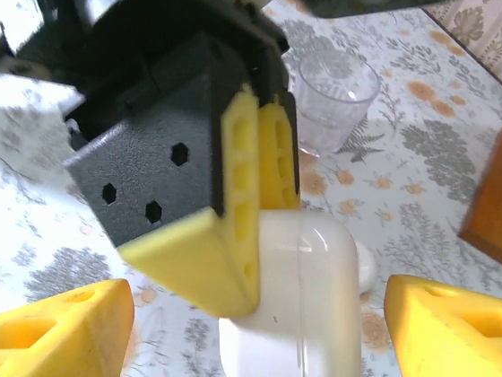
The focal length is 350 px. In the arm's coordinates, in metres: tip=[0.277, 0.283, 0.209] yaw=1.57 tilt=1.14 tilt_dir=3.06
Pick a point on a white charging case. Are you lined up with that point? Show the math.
White charging case: at (301, 332)
Going straight down, the gripper lands at: (256, 300)
Offset right in the picture ≈ 0.013 m
Offset up in the picture ≈ -0.008 m
Picture right, in the arm's axes = (cos(yaw), sin(yaw)) = (cos(1.57), sin(1.57)) = (0.001, 1.000)
Picture up, in the arm's axes = (-sin(yaw), cos(yaw)) = (-1.000, 0.001)
Move = offset right · picture right + offset up · picture up = 0.013 · (0.001, 1.000) + (-0.008) · (-1.000, 0.001) = (0.008, 0.013) m
Goal = tip + move = (0.277, 0.283) + (0.008, 0.013) = (0.285, 0.296) m
Length of the move = √(0.008² + 0.013²) = 0.015 m
Lined up (within 0.02 m)? 0.015 < 0.02, so yes
